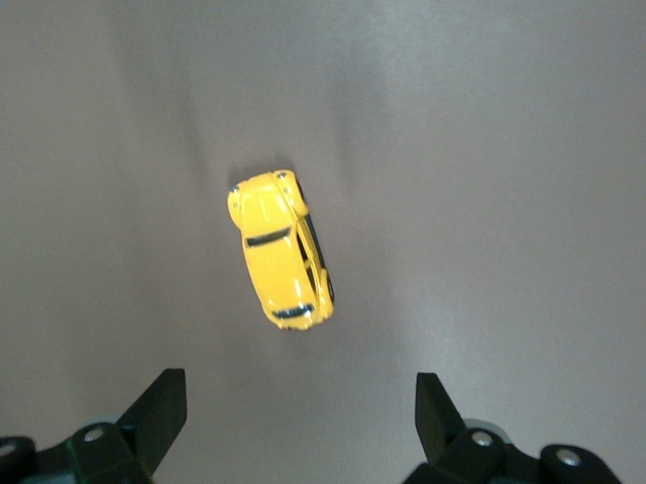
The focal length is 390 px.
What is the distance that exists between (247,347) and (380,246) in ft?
0.409

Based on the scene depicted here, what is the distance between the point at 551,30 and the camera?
0.740ft

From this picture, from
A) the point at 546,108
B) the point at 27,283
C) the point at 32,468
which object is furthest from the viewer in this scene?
the point at 27,283

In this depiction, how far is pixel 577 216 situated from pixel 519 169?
49mm

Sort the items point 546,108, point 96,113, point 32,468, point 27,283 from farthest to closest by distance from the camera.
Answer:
point 27,283
point 96,113
point 546,108
point 32,468

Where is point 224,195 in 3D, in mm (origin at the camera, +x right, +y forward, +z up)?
(-69, 267, 35)

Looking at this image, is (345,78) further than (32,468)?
Yes

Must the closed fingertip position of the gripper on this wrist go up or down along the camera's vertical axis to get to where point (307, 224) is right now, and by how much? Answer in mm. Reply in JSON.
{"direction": "up", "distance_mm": 77}

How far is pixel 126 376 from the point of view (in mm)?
309

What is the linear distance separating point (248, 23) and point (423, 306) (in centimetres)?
21.6

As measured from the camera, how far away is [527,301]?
0.265 meters

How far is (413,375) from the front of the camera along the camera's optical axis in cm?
28.6

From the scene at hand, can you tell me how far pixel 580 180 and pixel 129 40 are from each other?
0.299 metres

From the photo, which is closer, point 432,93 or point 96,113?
point 432,93

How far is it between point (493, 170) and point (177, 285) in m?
0.231

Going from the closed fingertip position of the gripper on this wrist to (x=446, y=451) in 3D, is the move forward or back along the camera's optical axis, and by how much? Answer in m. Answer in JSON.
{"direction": "back", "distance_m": 0.064}

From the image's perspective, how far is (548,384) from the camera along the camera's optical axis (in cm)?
27.8

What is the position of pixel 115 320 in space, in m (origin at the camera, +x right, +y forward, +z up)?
(-0.161, 0.297, -0.056)

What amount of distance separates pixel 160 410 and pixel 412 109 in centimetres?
21.0

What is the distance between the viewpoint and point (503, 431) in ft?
0.951

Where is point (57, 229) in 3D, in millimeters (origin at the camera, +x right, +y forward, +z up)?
(-197, 283, 12)

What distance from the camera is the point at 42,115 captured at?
26.4 cm

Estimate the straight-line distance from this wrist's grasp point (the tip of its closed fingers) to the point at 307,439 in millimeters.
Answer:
169

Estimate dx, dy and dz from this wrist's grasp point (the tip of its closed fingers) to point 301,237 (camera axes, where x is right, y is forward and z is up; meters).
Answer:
(-0.005, 0.083, 0.068)

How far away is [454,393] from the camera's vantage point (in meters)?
0.286

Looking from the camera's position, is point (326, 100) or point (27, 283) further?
point (27, 283)

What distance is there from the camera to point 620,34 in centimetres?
22.3
